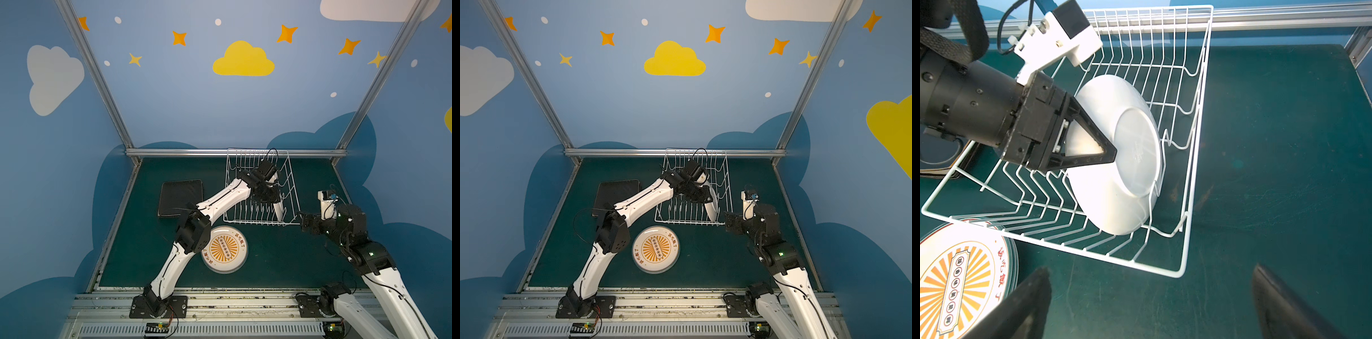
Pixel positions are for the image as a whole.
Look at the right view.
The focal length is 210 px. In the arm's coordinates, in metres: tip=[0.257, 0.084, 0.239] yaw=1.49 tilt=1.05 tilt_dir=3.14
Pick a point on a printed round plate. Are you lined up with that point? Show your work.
Printed round plate: at (938, 294)
Going straight down, the gripper lands at: (1167, 294)
Error right in the image ≈ -0.340 m
Error up in the image ≈ 0.003 m
Image right, in the arm's axes = (cos(yaw), sin(yaw)) = (cos(1.49), sin(1.49)) = (0.081, 0.997)
Image up, in the arm's axes = (-sin(yaw), cos(yaw)) = (-0.997, 0.081)
Move = error right × image right + error up × image up = -0.340 × (0.081, 0.997) + 0.003 × (-0.997, 0.081) = (-0.031, -0.339) m
Target = tip + move = (0.257, 0.084) + (-0.031, -0.339) = (0.226, -0.255) m
Distance to move = √((-0.031)² + (-0.339)²) = 0.340 m
Lined up (within 0.02 m)? 0.340 ≥ 0.02, so no
